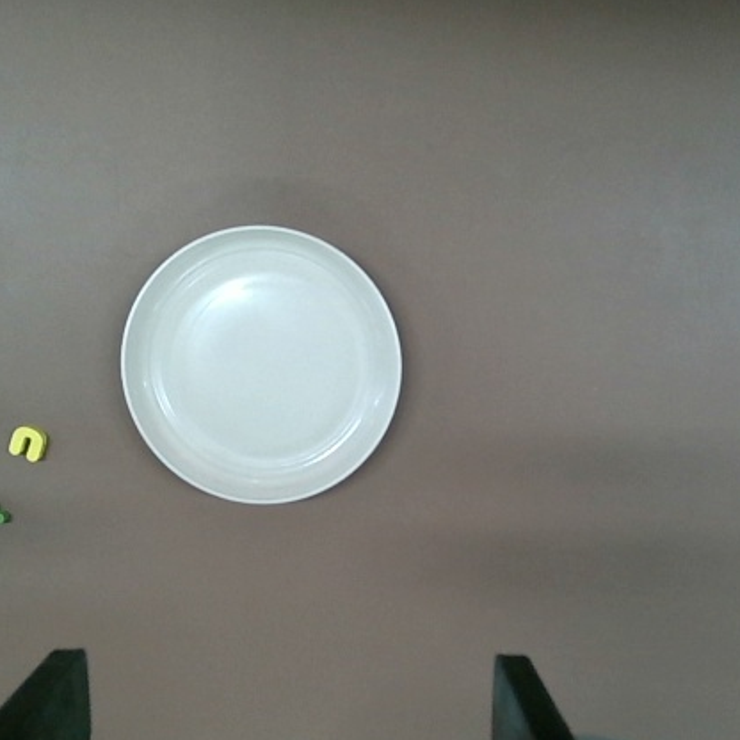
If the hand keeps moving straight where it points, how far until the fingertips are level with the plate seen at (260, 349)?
35.4 centimetres
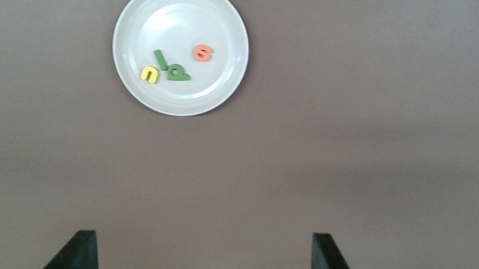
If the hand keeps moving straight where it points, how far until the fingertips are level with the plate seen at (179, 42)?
40.8 centimetres
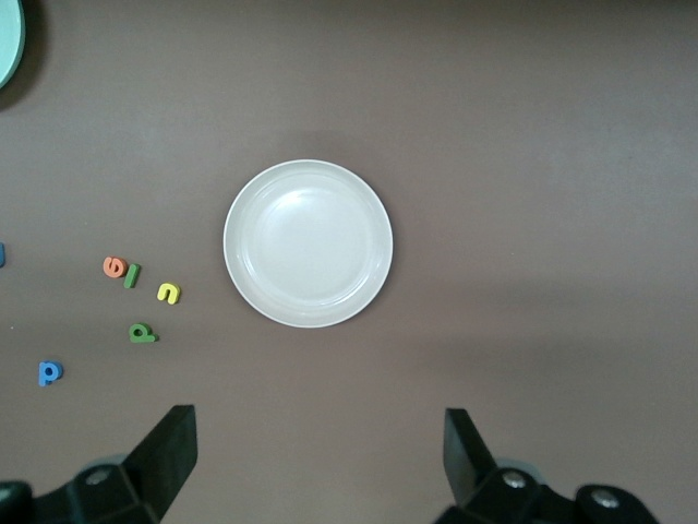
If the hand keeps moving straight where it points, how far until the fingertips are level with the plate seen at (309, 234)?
35.8 centimetres
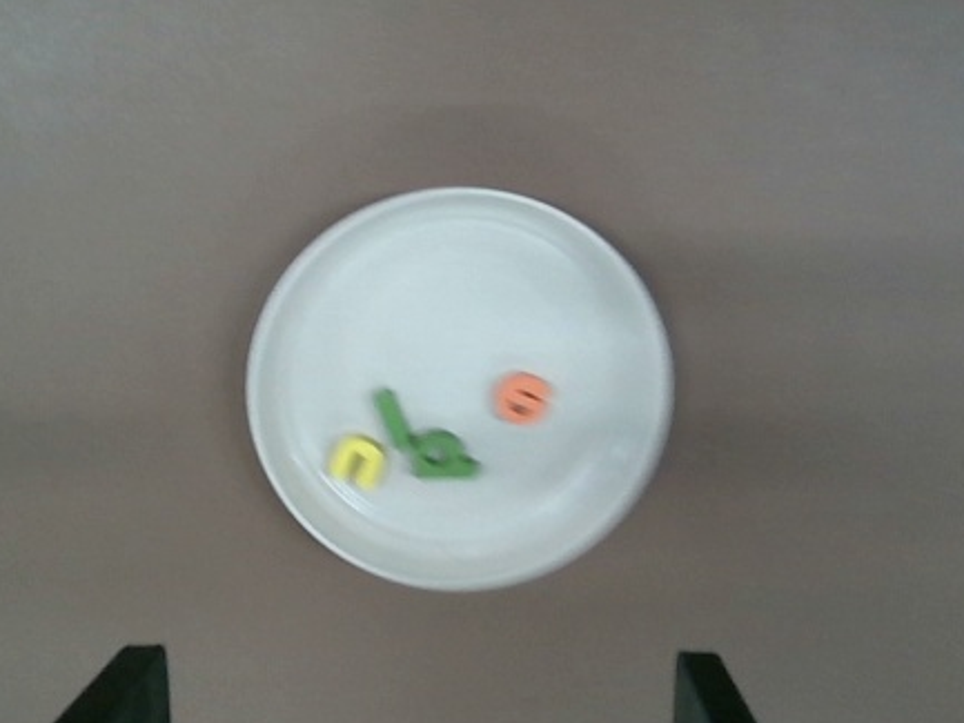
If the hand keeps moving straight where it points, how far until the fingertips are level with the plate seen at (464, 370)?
26.7 centimetres
